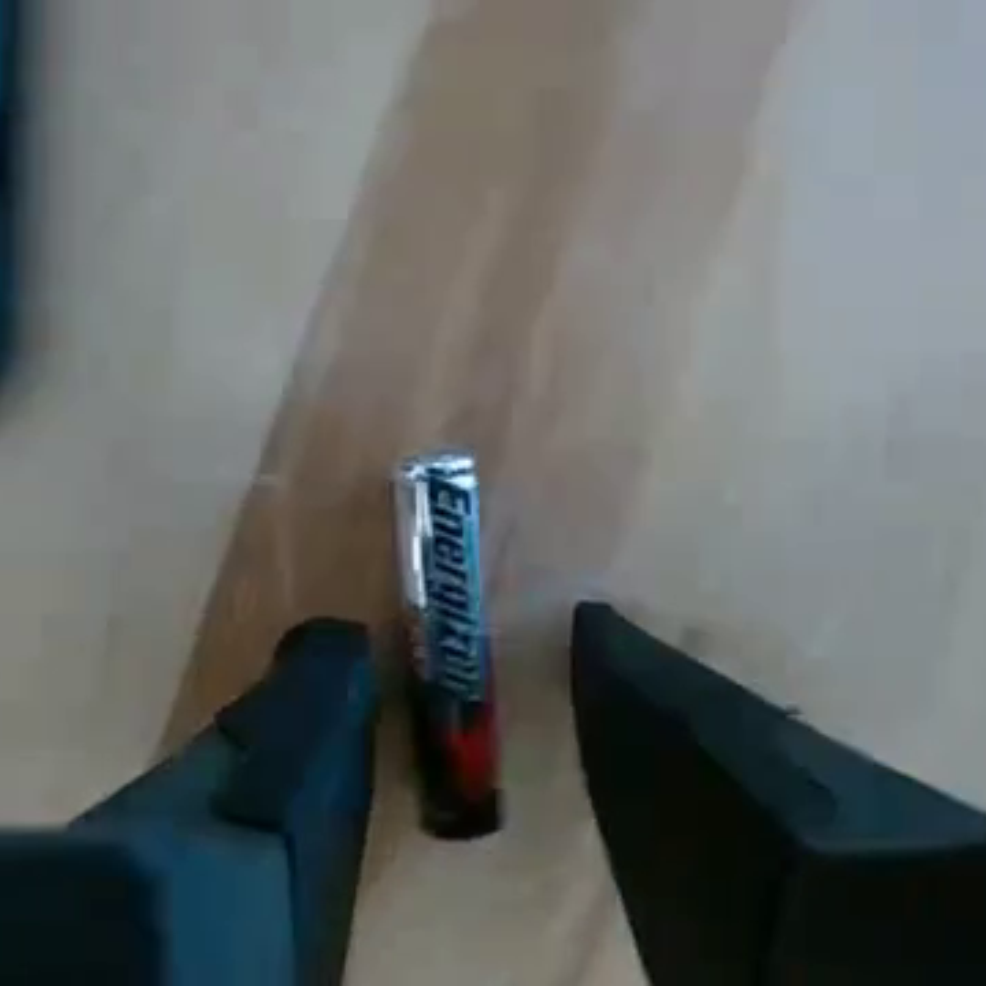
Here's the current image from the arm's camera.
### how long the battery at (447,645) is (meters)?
approximately 0.041 m

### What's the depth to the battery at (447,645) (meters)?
approximately 0.091 m

